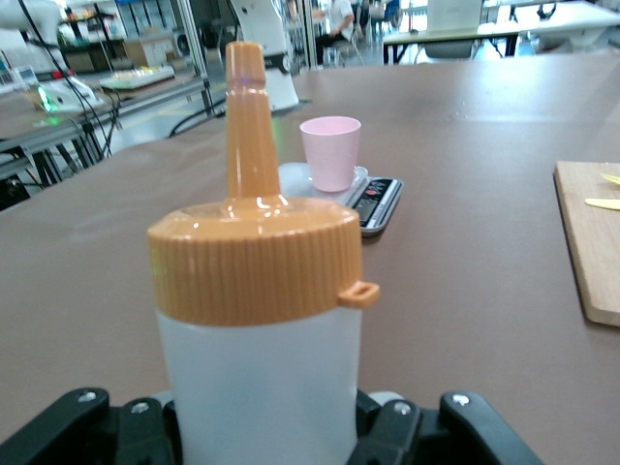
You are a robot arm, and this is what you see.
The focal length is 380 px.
If an editor dragged the two together until they overlapped, respecting occlusion by depth, which of the pink cup or the translucent whitish plastic squeeze bottle at pixel 257,270 would get covered?
The pink cup.
If depth keying removed only the more distant of the pink cup and the translucent whitish plastic squeeze bottle at pixel 257,270, would the translucent whitish plastic squeeze bottle at pixel 257,270 stay in the picture?
Yes.
